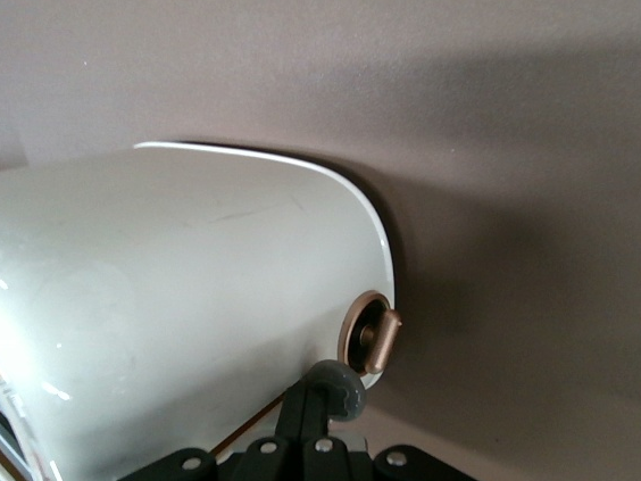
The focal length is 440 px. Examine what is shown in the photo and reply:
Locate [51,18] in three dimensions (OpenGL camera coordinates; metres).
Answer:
(-0.212, 0.175, -0.358)

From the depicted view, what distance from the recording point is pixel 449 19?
17.5cm

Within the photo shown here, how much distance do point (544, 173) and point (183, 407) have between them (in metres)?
0.155

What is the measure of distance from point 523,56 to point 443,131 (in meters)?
0.042

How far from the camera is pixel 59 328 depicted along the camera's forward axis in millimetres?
112

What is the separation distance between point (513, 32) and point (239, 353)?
0.152 meters

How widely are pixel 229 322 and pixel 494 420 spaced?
0.158m

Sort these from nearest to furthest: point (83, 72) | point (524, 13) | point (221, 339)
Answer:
point (221, 339)
point (524, 13)
point (83, 72)

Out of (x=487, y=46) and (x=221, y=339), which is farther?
(x=487, y=46)

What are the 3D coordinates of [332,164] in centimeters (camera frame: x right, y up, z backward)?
(0.6, 4.0, -23.3)

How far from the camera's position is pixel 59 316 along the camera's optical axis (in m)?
0.113

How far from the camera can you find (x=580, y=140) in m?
0.159

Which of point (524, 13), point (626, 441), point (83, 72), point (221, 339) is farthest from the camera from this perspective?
point (83, 72)

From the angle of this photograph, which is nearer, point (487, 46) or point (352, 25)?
point (487, 46)

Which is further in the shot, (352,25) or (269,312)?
(352,25)

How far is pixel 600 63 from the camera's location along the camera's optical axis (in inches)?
5.85

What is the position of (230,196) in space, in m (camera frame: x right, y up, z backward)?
(-0.034, 0.017, -0.169)

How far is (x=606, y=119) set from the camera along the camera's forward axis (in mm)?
152

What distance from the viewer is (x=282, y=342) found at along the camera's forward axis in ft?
0.505

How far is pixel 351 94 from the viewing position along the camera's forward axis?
213 mm

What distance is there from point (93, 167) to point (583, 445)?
0.794 ft

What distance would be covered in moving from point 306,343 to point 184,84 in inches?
7.91

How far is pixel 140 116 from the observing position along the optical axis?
1.068ft
